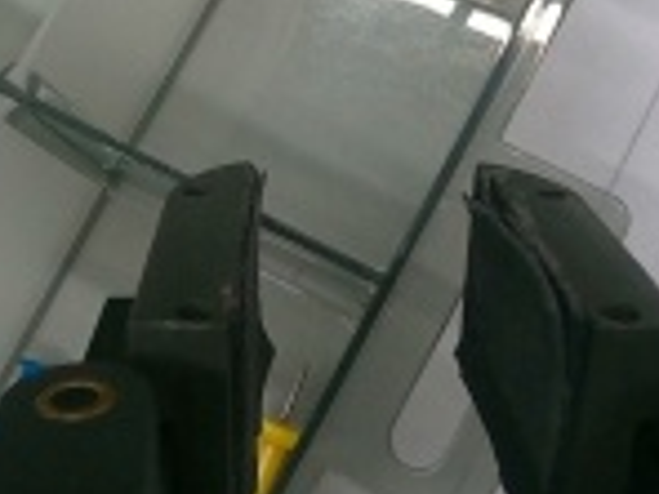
Operator: What's the straight distance from the surface at 171,91 over to the surface at 500,202 in cm? Format: JSON
Robot: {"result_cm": 7.3}
Operator: The surface at 549,91 is further than the surface at 500,202 by how much in cm? Format: JSON
Robot: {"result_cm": 5.5}
Operator: Given the surface at 638,442 and the surface at 233,104, return the one closer to the camera. Format: JSON
Robot: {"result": "surface at 638,442"}
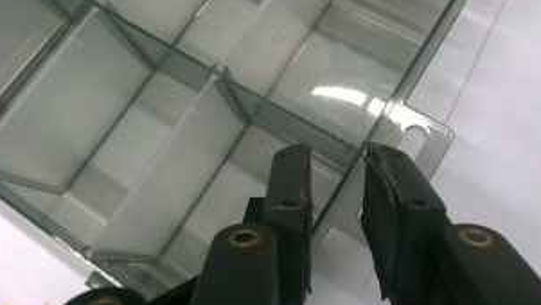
Operator: What's the straight distance from the surface at 26,230 over to the surface at 313,103 in cm? Format: JSON
Robot: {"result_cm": 12.3}
Operator: The surface at 26,230 is further than the surface at 403,244 by how much in cm? Format: JSON
Robot: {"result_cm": 8.7}
Operator: Given the surface at 274,241 and the surface at 196,149, return the one closer to the camera. Format: JSON
Robot: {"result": "surface at 274,241"}
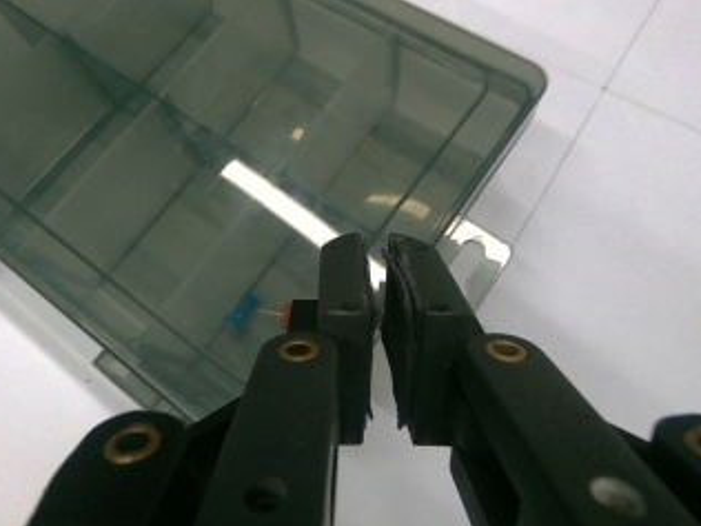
Operator: What's the straight distance from the surface at 138,382 over to the surface at 123,258 in cm? Format: JSON
Robot: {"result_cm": 4.6}
Operator: Given the surface at 593,305 and the surface at 89,478, return the one closer to the camera. Format: JSON
Robot: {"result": "surface at 89,478"}
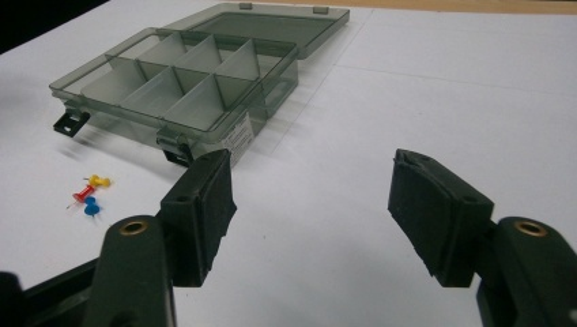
Operator: What's the straight distance from the surface at 542,78 over to the surface at 261,151 in cm? Format: JSON
Robot: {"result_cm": 24.7}
Operator: Given the surface at 193,172 and the surface at 343,147, return the one closer to the camera. Format: JSON
Robot: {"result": "surface at 193,172"}
